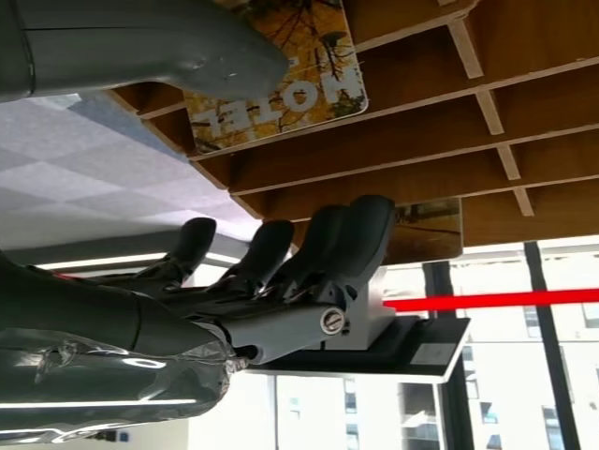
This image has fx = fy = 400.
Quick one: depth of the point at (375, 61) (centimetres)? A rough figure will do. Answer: 13 cm from the camera.
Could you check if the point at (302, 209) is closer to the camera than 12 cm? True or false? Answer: False
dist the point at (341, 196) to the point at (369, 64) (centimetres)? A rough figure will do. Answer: It comes to 6 cm.
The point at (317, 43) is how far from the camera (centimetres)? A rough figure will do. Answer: The point at (317, 43) sits about 11 cm away.
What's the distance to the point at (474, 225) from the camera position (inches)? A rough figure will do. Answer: Roughly 7 in.
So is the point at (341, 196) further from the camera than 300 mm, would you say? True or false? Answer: False
